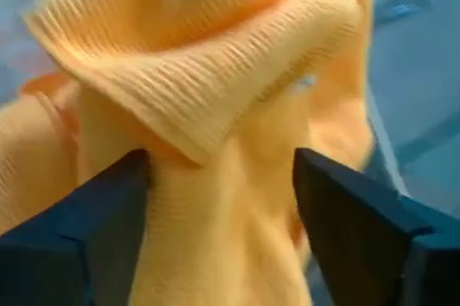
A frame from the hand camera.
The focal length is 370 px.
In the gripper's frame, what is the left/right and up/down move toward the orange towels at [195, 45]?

0.4 inches to the left, 1.3 inches up

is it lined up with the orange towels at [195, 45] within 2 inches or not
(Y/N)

Y

